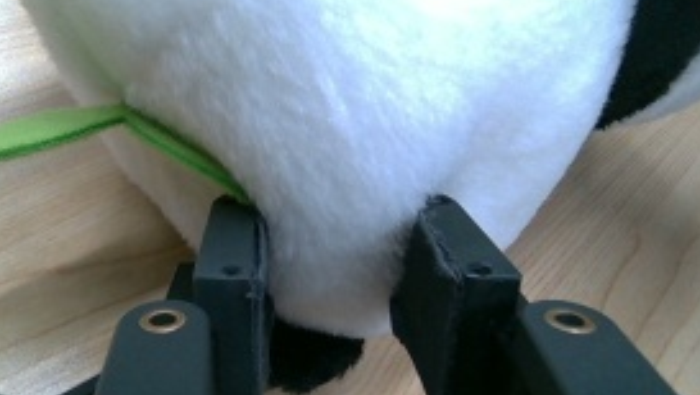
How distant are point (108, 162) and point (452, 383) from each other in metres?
0.11

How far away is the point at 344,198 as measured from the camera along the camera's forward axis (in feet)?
0.28

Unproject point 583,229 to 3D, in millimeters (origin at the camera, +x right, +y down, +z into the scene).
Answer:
(81, 12, 207)

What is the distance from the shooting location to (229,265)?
2.87 inches

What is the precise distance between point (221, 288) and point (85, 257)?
0.07 m

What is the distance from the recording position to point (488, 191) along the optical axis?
103 millimetres

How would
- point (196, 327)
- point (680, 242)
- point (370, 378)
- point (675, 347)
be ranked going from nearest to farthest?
point (196, 327) < point (370, 378) < point (675, 347) < point (680, 242)

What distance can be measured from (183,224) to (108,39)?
0.05m

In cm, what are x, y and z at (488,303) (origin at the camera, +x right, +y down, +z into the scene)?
(1.8, 1.4, 7.4)

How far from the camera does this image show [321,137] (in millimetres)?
80

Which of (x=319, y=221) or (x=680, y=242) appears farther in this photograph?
(x=680, y=242)

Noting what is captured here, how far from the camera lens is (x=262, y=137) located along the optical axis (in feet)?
0.26

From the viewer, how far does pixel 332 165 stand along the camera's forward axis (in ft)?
0.27

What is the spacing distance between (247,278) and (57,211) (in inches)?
3.17

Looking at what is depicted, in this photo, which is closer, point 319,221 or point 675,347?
point 319,221

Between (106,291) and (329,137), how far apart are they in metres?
0.07

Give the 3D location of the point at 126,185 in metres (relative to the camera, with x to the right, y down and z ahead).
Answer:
(-0.058, -0.003, 0.139)

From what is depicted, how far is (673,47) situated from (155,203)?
12.4 cm

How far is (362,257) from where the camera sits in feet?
0.30

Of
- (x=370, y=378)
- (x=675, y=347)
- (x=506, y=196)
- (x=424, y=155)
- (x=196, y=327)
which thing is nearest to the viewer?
(x=196, y=327)

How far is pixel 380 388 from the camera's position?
0.13 m

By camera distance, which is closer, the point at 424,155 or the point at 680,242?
the point at 424,155

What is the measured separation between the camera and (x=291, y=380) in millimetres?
112
